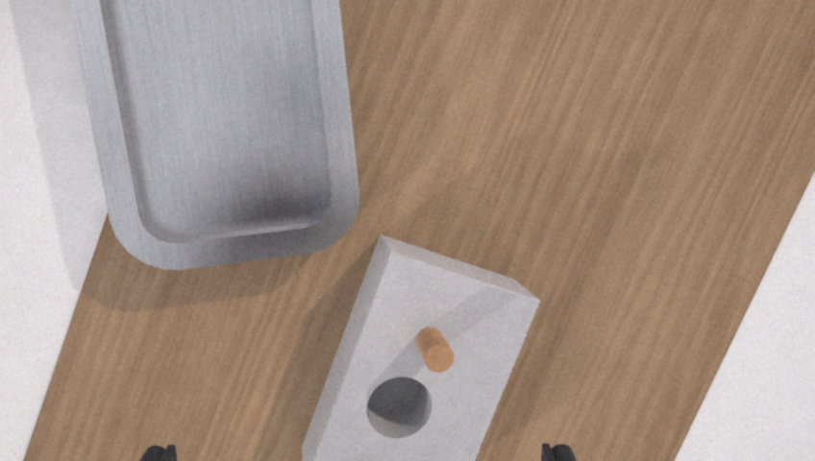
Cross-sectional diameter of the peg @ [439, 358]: 0.4 inches
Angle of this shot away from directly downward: 15 deg
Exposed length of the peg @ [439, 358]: 0.6 inches
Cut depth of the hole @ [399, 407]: 0.8 inches
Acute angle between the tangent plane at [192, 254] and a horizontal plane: 0 deg
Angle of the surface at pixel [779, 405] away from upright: 90 deg
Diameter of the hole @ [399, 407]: 0.9 inches
